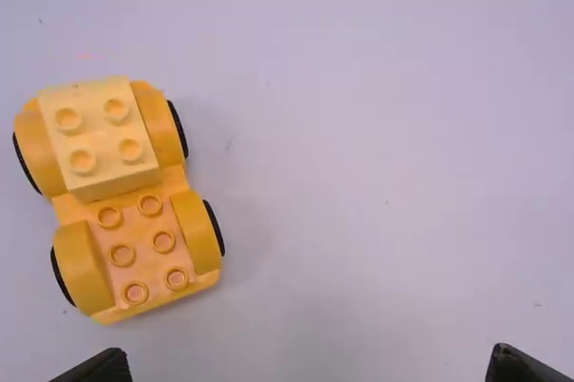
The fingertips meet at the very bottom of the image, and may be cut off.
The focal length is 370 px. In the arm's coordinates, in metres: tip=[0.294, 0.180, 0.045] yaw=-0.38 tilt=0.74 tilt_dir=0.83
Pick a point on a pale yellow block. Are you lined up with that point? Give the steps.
Pale yellow block: at (102, 145)
Spot straight below the gripper: (255, 345)
Error right in the picture ≈ -0.063 m
Error up in the picture ≈ 0.073 m
Picture right, in the arm's axes = (cos(yaw), sin(yaw)) = (cos(-0.38), sin(-0.38)) = (0.929, -0.371)
Picture up, in the arm's axes = (-sin(yaw), cos(yaw)) = (0.371, 0.929)
Move = error right × picture right + error up × picture up = -0.063 × (0.929, -0.371) + 0.073 × (0.371, 0.929) = (-0.031, 0.091) m
New position = tip + move = (0.294, 0.180) + (-0.031, 0.091) = (0.263, 0.271) m
Length of the move = √((-0.031)² + 0.091²) = 0.096 m
Lined up (within 0.02 m)? 0.096 ≥ 0.02, so no
